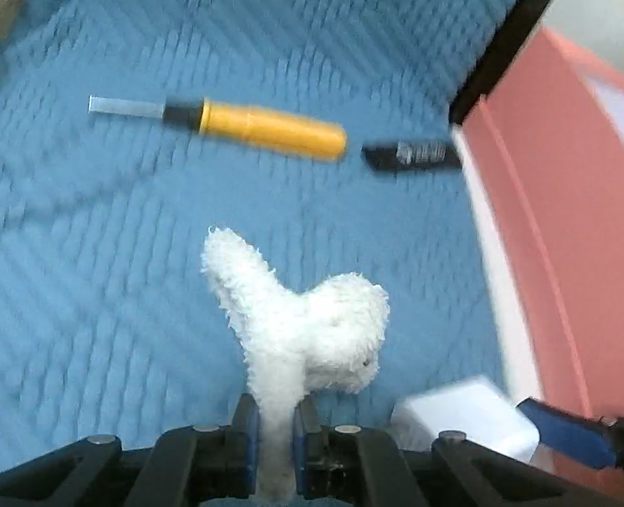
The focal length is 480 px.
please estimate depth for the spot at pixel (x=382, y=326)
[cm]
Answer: 16.9 centimetres
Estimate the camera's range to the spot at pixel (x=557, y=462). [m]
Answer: 0.236 metres
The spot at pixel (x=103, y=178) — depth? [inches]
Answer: 9.5 inches
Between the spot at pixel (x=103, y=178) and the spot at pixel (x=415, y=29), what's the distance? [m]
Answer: 0.250 metres
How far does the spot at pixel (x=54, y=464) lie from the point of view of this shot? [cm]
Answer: 7.6 centimetres
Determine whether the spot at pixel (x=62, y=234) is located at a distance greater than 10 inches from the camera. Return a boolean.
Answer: false
